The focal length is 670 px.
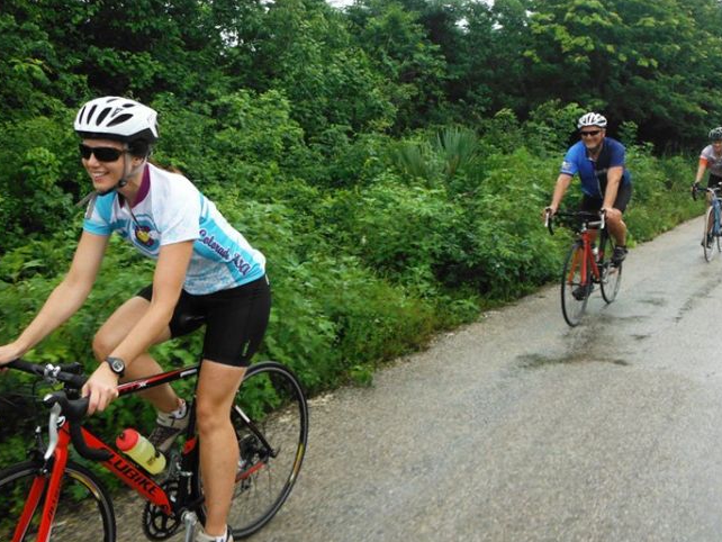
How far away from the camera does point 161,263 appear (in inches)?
96.3

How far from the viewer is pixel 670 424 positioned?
469 cm

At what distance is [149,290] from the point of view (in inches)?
122

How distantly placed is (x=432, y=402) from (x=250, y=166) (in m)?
5.20

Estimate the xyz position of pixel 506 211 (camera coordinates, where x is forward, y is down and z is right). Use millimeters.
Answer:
(9077, -788, 1941)

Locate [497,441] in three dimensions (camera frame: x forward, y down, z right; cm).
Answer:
(444, 112, 89)

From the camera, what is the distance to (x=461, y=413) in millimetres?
4919

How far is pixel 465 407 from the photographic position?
5022 millimetres

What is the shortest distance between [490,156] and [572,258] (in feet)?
15.9

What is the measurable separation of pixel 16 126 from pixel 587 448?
8185 mm

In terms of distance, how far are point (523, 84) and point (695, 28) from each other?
20.7ft

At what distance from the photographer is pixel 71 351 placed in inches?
146

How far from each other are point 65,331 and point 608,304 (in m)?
6.46

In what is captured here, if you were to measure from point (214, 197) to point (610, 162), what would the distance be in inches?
171

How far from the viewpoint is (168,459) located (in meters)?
2.95

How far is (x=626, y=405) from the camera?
5053 mm

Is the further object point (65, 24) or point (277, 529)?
point (65, 24)

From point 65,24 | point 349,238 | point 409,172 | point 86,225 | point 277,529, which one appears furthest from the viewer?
point 65,24

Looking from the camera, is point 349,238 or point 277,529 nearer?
point 277,529

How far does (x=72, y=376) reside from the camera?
2179 mm

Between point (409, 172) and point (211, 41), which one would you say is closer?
point (409, 172)

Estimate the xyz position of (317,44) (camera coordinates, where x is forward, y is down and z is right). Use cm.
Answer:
(1572, -529, -101)

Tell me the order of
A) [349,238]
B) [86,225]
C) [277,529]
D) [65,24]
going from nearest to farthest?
[86,225] < [277,529] < [349,238] < [65,24]
